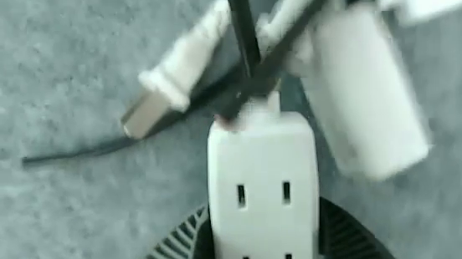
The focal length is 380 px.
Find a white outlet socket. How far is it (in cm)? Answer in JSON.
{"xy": [264, 199], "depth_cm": 10.1}
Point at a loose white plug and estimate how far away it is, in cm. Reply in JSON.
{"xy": [171, 84], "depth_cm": 10.3}
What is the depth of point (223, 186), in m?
0.100
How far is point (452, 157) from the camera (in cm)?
13.3
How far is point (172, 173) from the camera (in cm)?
12.4
